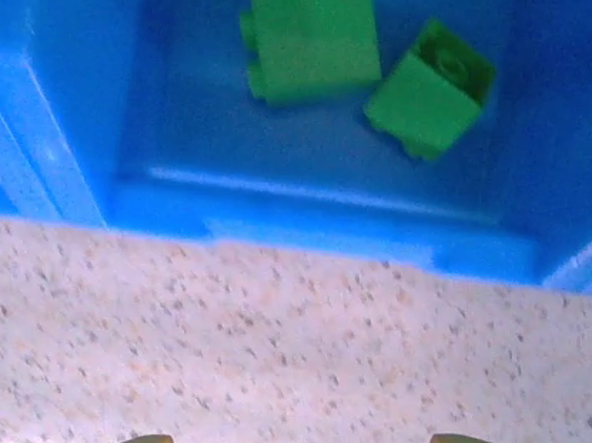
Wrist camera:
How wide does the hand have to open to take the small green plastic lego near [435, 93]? I'd estimate 1.3 in.
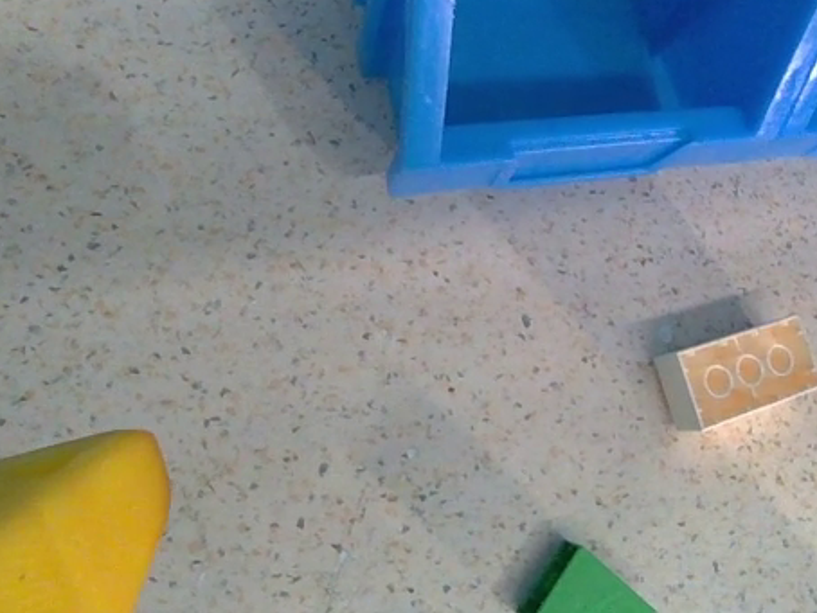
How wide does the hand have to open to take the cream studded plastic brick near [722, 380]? I'd estimate 1.2 in.
